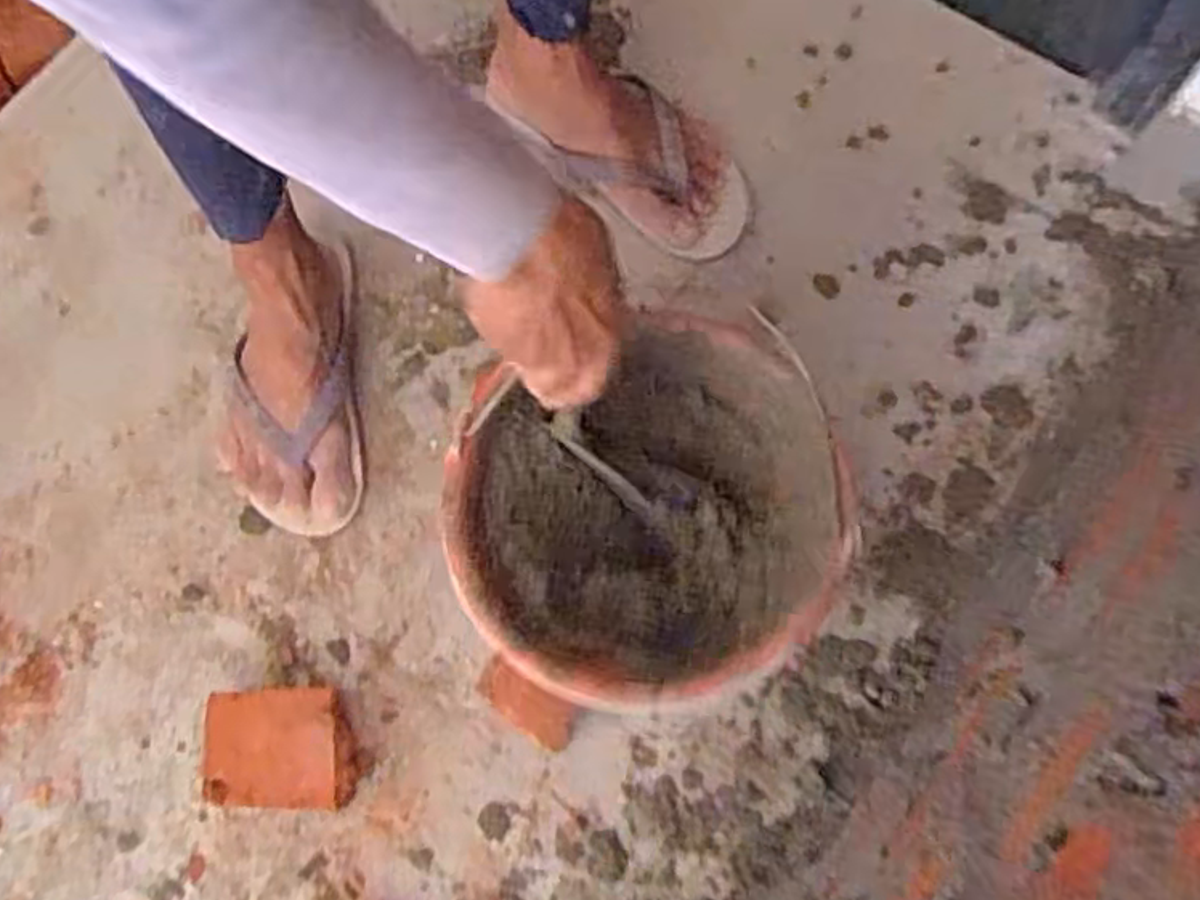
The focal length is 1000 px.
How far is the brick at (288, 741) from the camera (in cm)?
70.2
